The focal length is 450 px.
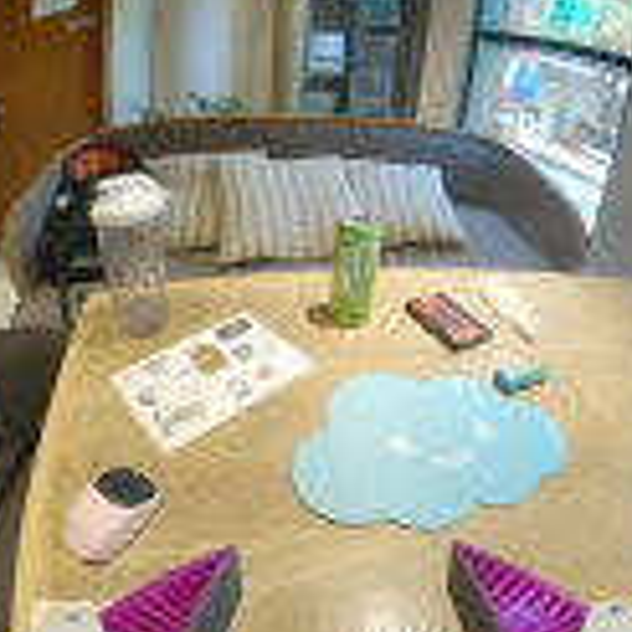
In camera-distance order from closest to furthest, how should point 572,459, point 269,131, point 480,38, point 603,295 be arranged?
point 572,459, point 603,295, point 269,131, point 480,38

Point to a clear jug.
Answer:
(131, 244)

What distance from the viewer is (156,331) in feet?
1.943

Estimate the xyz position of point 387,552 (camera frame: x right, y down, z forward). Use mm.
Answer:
(62, 203, 347)

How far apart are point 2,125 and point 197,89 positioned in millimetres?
1401

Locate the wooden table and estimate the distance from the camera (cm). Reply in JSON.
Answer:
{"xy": [274, 526], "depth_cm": 36.6}

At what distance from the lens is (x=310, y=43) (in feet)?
7.520

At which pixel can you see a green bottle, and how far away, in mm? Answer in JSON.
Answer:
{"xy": [357, 269], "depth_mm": 576}

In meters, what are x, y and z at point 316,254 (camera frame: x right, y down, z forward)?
(-0.001, -0.183, 1.316)

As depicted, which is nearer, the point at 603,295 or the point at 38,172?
the point at 603,295

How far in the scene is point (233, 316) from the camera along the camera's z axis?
63.2 cm

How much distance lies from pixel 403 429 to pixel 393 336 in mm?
172

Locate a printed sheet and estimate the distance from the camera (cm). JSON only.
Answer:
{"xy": [213, 372], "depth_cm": 53.2}

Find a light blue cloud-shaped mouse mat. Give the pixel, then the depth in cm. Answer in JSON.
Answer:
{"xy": [418, 444], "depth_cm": 45.1}

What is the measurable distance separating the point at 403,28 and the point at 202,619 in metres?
3.159

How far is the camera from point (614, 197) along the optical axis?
131.9 cm

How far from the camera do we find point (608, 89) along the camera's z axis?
1391 mm

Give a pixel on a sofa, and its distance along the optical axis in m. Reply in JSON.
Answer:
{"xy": [274, 141], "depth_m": 1.562}

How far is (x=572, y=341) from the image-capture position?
0.634 m

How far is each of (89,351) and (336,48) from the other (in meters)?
2.492

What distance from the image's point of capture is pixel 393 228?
137.1cm

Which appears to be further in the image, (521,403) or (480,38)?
(480,38)

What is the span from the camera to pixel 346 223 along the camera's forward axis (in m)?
0.553
